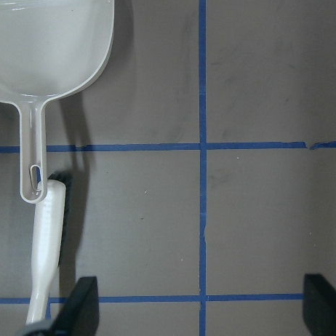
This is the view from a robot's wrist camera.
How far should you strafe to line up with the pan located at (27, 45)? I need it in millimeters.

Left: 225 mm

how far forward along the tool axis is the pan located at (27, 45) relative to the finger tips
I need it in millimeters.

338 mm

Which vertical way does the arm shift, in its camera's picture, to aim straight at the pan located at (27, 45)?

Up

